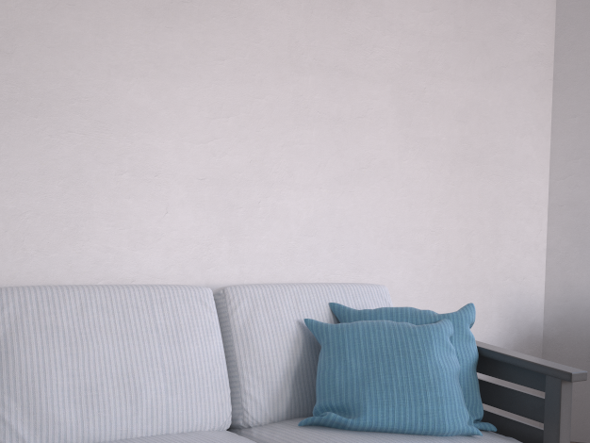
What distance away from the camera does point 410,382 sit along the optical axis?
7.33ft

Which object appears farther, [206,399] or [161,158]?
[161,158]

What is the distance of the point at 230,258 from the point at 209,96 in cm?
50

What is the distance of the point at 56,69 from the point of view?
2.20 m

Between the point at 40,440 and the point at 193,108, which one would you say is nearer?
the point at 40,440

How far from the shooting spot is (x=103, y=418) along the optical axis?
198 cm

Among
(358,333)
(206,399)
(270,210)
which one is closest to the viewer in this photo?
(206,399)

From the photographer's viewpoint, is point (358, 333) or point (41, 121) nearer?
point (41, 121)

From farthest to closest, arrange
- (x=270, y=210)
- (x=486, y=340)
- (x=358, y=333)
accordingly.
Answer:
(x=486, y=340), (x=270, y=210), (x=358, y=333)

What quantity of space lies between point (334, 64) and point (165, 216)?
2.67 feet

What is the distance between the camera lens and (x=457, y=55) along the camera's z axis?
3181 millimetres

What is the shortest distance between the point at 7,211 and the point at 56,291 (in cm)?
28

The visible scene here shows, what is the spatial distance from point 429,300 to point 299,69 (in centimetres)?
101

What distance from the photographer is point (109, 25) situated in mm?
2296

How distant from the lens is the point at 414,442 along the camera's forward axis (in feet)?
7.02

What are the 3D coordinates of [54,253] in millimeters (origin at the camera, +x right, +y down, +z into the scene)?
(-649, 85, 2220)

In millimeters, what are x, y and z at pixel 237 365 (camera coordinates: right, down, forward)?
(-156, 391, 2284)

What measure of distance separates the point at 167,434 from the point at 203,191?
751 mm

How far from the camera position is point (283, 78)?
2.68 meters

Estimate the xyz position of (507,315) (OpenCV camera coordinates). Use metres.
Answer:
(0.84, 0.37, 3.40)

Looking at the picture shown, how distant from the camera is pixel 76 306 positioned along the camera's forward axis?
204cm

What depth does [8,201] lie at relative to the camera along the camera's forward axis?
2.14 m

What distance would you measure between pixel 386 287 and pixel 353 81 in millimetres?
710
